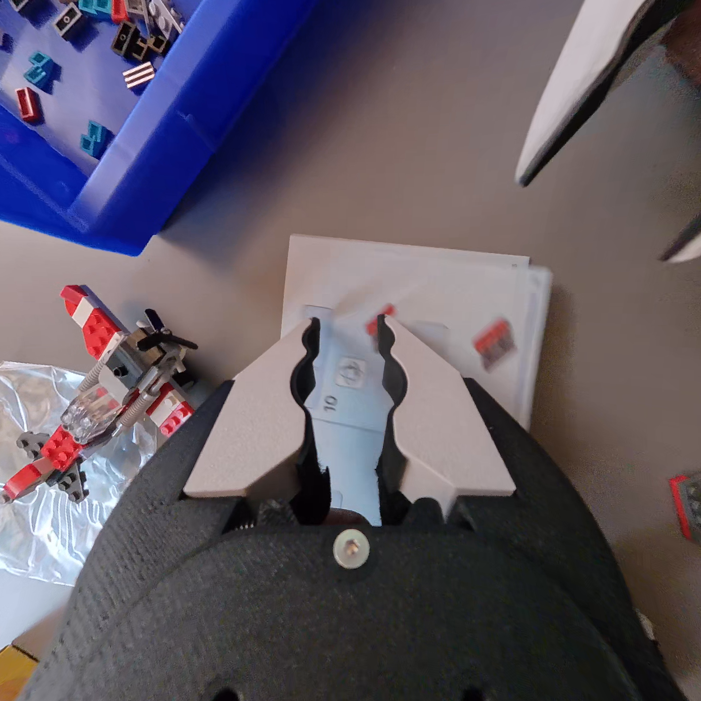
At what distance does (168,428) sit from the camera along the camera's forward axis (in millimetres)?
154

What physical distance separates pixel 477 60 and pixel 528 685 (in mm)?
220

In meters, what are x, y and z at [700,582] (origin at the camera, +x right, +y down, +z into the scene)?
(0.188, 0.125, 0.158)

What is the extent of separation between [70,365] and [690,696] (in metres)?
0.40

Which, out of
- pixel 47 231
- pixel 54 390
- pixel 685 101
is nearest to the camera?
pixel 47 231

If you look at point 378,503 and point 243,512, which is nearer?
point 243,512

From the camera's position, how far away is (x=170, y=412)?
15.2 cm

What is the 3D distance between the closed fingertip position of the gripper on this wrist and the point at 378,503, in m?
0.10

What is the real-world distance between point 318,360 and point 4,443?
200 millimetres

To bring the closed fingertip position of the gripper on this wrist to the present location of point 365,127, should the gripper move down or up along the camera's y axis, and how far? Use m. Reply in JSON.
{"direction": "up", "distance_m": 0.100}

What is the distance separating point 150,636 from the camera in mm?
41

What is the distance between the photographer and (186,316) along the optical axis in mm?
169

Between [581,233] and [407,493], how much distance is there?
0.16 meters

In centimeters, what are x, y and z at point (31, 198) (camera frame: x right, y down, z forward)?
(-11.9, -5.7, 11.0)

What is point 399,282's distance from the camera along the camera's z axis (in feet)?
0.52

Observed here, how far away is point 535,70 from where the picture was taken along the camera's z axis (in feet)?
0.47

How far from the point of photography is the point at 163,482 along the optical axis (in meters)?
0.07

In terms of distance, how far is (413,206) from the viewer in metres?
0.15

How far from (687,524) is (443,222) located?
0.661 feet

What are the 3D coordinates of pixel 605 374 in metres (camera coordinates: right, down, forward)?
(0.133, 0.013, 0.154)

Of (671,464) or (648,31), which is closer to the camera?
(648,31)

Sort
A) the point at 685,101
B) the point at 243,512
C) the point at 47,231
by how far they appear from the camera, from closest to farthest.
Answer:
the point at 243,512 → the point at 47,231 → the point at 685,101

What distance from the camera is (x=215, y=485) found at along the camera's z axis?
0.06 meters

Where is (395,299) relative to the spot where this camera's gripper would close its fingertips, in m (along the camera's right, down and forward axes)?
(0.024, -0.012, 0.007)

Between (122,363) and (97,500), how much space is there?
111 millimetres

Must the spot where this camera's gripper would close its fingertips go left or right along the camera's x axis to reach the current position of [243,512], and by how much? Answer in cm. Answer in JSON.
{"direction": "left", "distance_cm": 2.3}

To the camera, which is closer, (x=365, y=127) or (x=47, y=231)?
(x=47, y=231)
